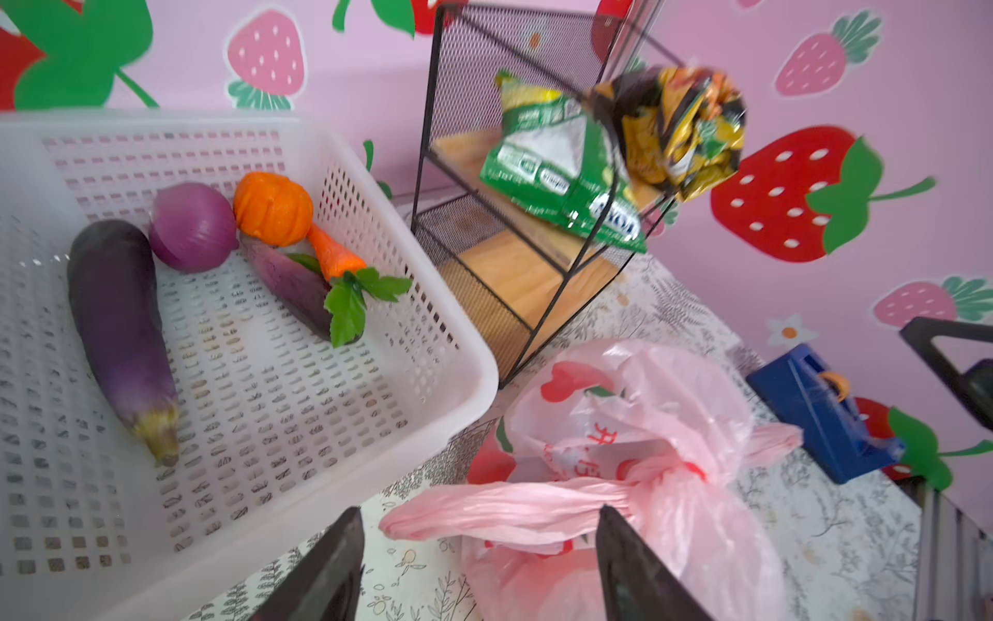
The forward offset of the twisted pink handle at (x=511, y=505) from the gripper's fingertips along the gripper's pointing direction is 6 cm.
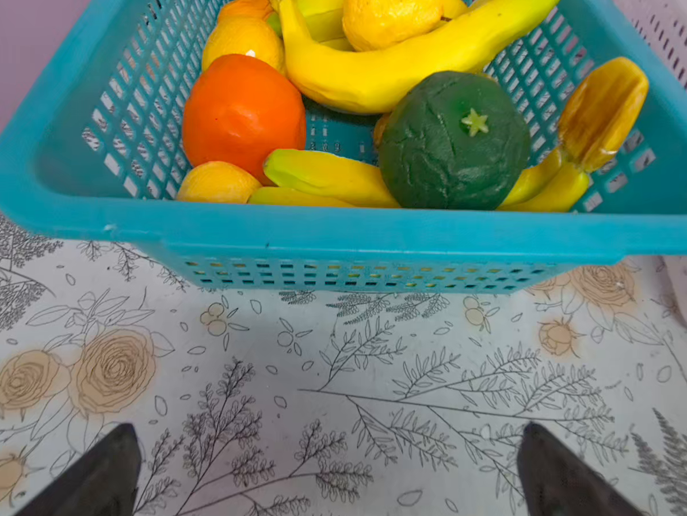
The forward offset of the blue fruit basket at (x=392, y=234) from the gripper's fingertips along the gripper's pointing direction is 4 cm.
